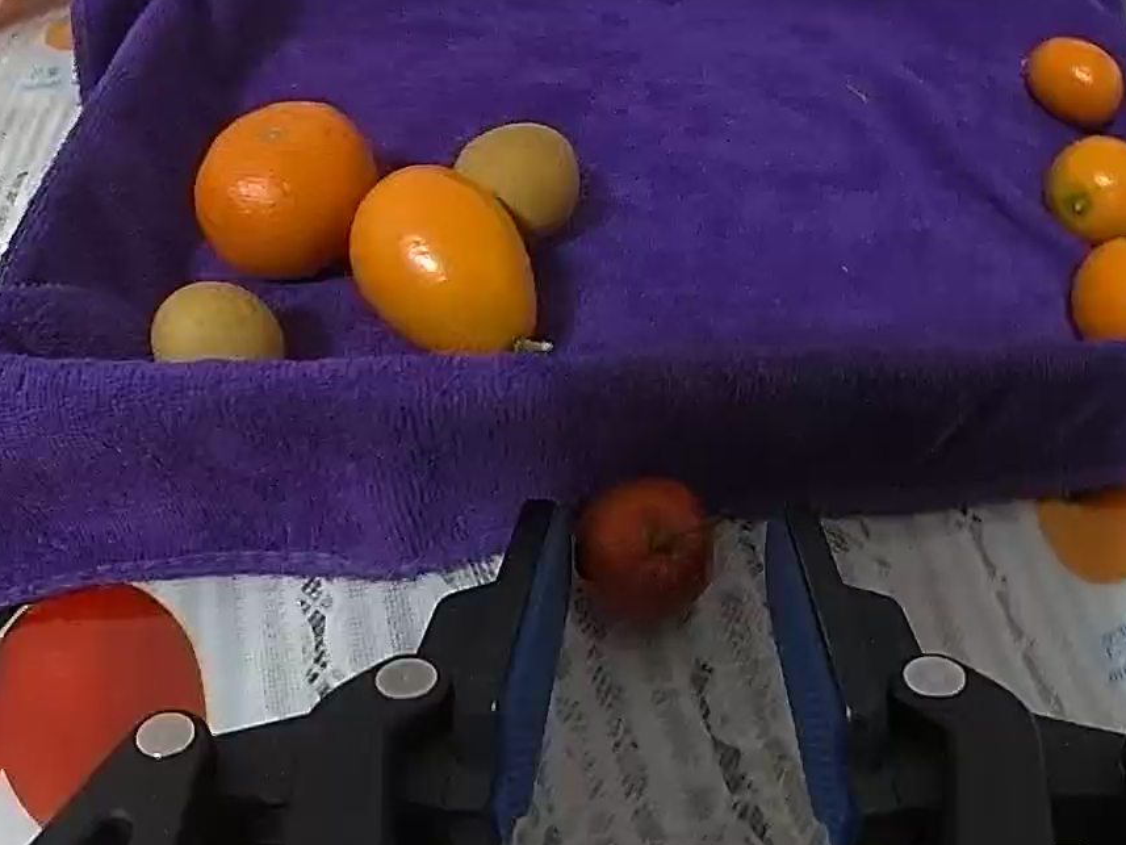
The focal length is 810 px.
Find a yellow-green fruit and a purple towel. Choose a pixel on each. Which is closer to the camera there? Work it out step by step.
Yellow-green fruit: pixel (522, 163), depth ~ 16.6 cm
Purple towel: pixel (807, 276), depth ~ 18.7 cm
Depths: 16.6 < 18.7
Closer: yellow-green fruit
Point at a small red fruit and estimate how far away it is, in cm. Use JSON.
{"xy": [647, 536], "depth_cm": 11.6}
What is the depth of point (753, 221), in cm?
19.7
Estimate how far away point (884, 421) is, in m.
0.132
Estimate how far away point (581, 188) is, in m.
0.178
